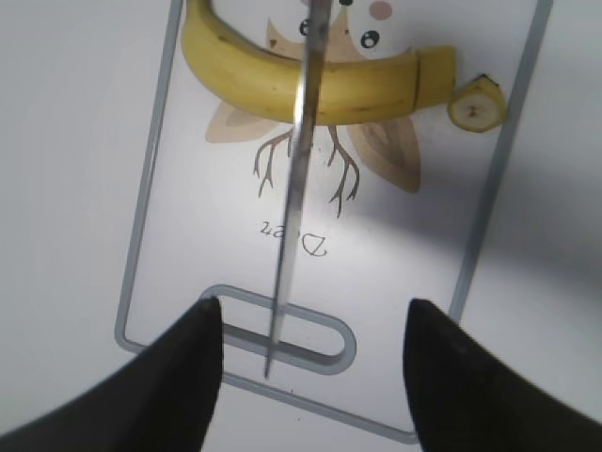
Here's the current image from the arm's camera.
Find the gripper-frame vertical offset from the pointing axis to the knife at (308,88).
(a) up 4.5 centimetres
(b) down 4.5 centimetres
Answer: (a)
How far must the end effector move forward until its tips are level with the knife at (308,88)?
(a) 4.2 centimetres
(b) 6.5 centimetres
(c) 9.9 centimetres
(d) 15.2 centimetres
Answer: (d)
